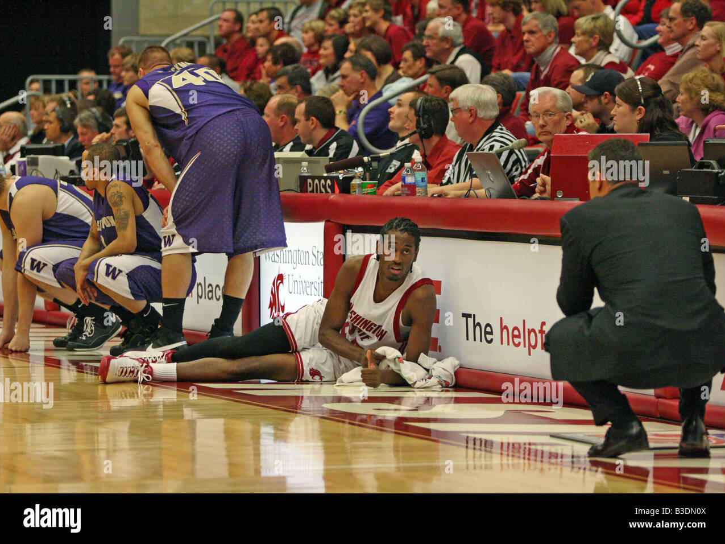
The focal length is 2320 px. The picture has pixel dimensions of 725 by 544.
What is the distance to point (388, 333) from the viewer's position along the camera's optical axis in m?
12.2

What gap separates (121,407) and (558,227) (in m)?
2.21

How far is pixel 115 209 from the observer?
13.8 meters

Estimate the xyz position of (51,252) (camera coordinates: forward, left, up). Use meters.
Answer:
(14.97, 2.00, 0.13)

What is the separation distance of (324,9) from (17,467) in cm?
2038

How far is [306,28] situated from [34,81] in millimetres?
9565

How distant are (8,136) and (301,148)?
8.42 metres

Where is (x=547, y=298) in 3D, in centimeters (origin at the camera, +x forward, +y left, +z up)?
(1118, -89, -13)

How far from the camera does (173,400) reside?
11157 millimetres

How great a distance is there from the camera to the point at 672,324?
8.07 meters

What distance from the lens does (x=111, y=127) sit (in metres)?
22.4

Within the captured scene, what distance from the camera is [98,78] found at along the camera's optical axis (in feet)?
104

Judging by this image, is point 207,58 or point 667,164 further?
point 207,58

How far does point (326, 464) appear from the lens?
8180 millimetres

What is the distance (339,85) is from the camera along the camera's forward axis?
21.6 metres

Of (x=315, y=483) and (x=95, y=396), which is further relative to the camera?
(x=95, y=396)

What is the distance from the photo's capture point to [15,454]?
28.0 ft

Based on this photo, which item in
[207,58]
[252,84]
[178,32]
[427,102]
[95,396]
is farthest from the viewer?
[178,32]

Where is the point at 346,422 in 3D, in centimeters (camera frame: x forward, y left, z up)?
(997, 7, -65)

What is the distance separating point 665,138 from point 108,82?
2221 centimetres

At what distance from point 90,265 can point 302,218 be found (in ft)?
4.31
